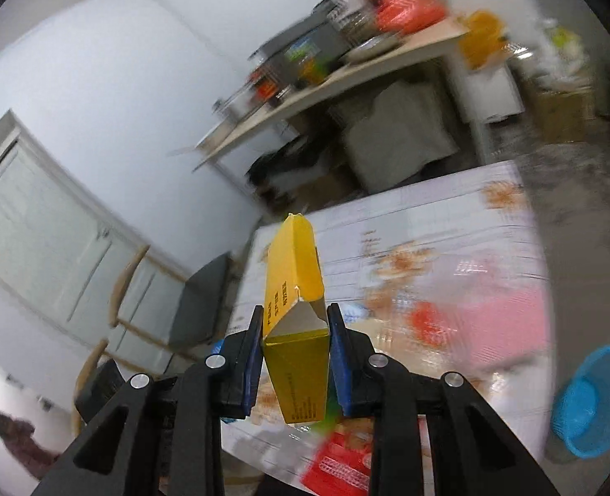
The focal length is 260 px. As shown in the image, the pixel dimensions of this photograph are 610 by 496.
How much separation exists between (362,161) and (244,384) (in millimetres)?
1247

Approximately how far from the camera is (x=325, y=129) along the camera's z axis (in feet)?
3.914

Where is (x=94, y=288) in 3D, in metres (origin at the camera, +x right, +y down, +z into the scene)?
(-1.399, 0.264, 1.268)

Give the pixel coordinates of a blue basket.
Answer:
(593, 401)

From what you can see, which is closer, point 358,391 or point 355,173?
point 358,391

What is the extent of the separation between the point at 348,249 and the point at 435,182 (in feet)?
0.813

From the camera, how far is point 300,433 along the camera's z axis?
1.121ft

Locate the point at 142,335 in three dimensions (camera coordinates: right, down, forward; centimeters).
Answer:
(-67.0, 36.2, 86.1)

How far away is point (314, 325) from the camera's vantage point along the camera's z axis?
0.111 m

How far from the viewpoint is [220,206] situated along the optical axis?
6.065 ft

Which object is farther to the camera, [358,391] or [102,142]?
[102,142]

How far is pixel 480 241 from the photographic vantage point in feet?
1.169

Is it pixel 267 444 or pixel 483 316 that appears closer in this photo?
pixel 483 316

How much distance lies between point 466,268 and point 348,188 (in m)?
0.963

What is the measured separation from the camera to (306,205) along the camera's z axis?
55.05 inches

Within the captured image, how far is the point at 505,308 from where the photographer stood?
273mm

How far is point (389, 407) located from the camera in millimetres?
64

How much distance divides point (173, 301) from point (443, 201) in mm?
1890
